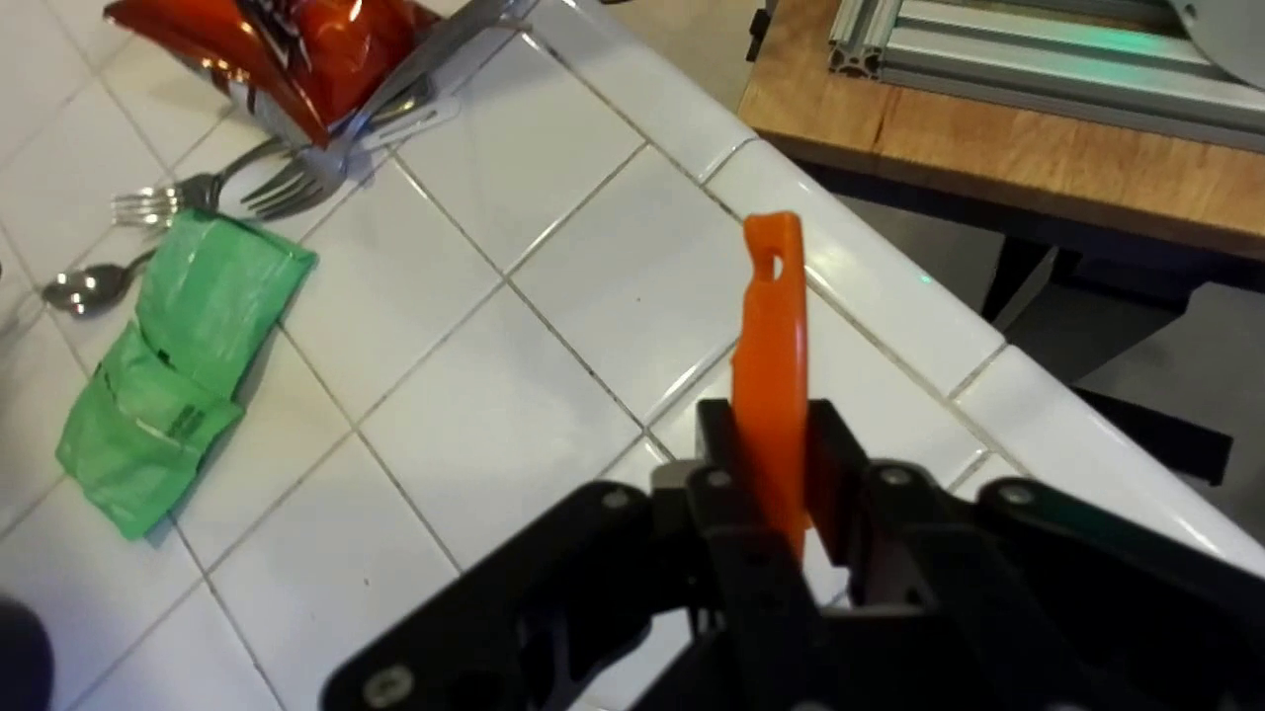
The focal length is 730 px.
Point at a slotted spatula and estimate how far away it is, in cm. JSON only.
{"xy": [774, 336], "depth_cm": 16.0}
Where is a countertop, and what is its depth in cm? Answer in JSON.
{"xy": [445, 425], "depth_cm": 37.5}
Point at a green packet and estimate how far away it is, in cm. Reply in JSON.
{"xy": [188, 365], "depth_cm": 39.9}
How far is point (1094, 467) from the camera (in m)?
0.297
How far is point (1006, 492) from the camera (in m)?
0.121
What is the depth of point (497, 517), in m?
0.356
